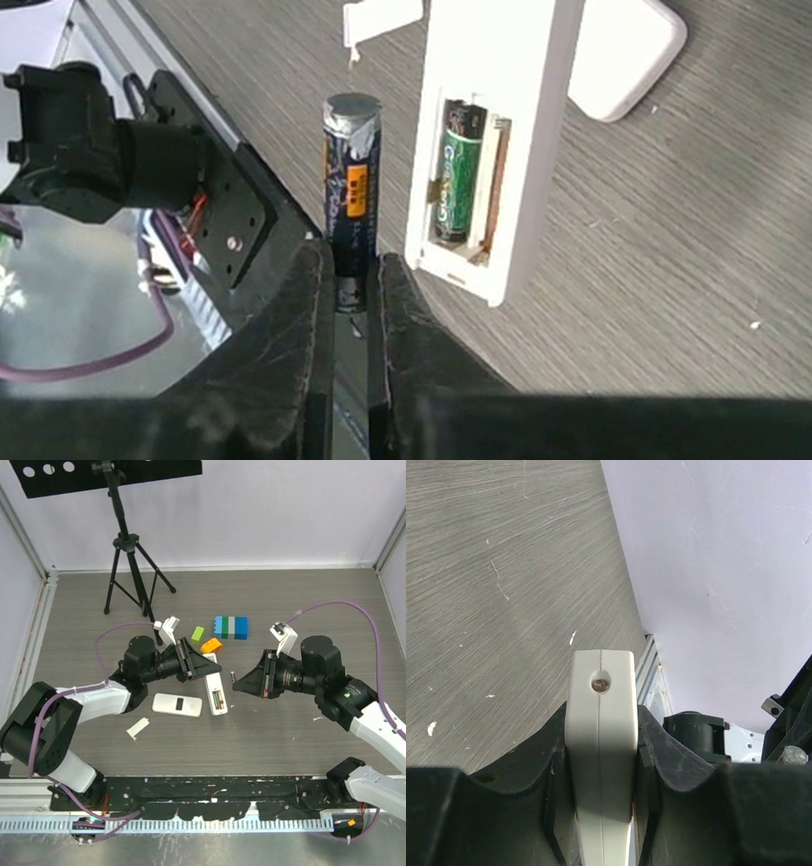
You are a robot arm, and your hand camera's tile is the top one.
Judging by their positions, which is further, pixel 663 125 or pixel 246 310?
pixel 246 310

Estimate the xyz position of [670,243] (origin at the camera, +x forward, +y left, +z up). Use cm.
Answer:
(32.6, -10.8, -0.5)

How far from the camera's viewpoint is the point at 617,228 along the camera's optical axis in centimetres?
34.3

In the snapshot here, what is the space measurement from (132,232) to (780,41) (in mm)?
510

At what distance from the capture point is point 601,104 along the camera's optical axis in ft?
1.090

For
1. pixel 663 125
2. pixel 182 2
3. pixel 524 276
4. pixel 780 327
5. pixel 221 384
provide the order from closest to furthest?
pixel 221 384 < pixel 524 276 < pixel 780 327 < pixel 663 125 < pixel 182 2

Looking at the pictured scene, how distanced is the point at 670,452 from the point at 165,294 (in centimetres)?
59.5

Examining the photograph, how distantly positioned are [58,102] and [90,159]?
0.137 feet

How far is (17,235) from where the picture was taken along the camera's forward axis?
82.0 centimetres

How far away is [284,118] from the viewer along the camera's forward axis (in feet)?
1.673

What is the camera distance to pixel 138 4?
665 millimetres

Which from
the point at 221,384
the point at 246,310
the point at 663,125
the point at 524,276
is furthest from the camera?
the point at 246,310

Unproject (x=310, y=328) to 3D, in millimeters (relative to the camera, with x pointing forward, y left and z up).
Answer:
(98, 12, -12)

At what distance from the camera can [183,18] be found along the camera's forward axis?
60.7 centimetres

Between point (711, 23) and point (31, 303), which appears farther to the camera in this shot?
point (31, 303)

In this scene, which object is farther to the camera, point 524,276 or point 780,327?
point 780,327

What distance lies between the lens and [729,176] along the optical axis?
0.310 m

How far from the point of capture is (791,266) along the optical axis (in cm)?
29.4

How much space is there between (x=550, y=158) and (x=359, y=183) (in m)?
0.102

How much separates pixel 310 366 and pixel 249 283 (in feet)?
1.452

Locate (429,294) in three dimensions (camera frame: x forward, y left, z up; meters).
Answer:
(0.417, -0.012, -0.033)

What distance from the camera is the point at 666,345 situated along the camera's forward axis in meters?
0.326

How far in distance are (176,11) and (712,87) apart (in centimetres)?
44.9
